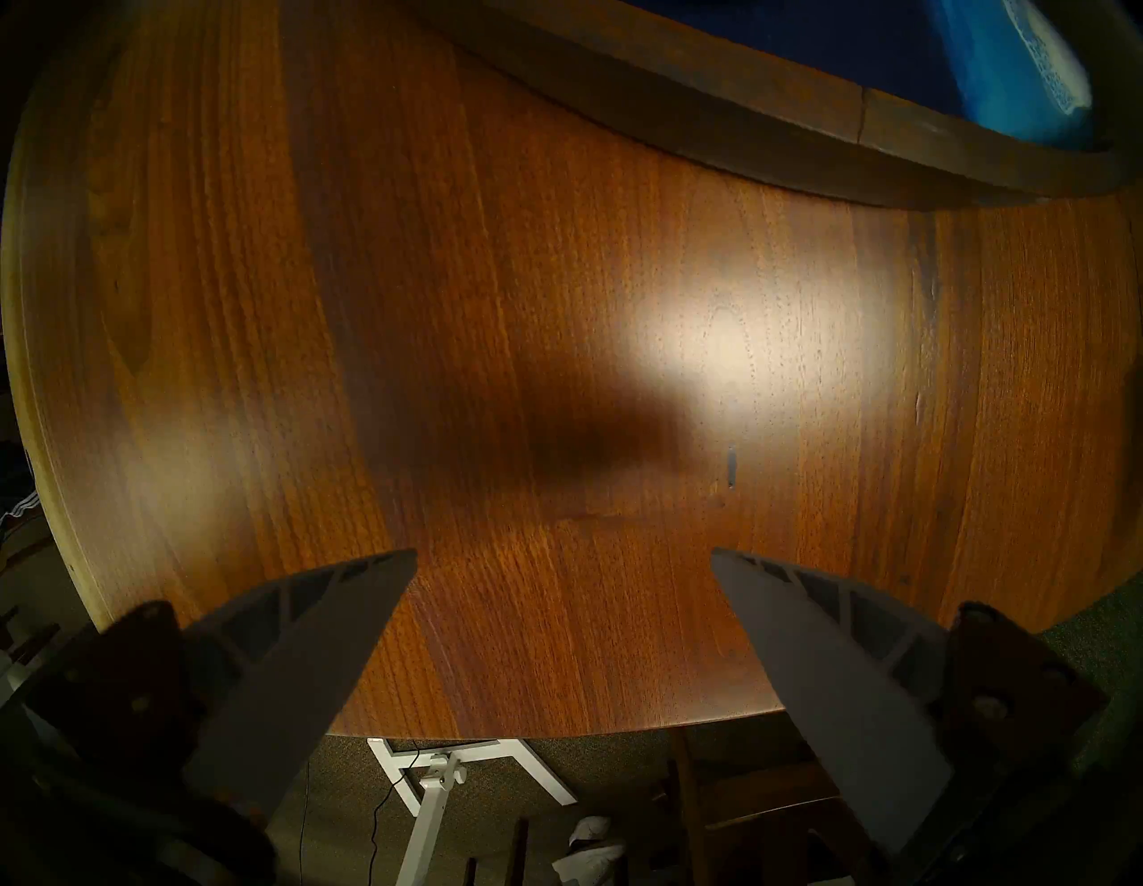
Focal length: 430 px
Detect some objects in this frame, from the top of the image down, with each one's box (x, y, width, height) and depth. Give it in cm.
1. wooden tray: [414, 0, 729, 209]; 8.9 cm
2. wooden chair: [668, 728, 204, 158]; 75.4 cm
3. white metal stand: [368, 738, 209, 148]; 116.1 cm

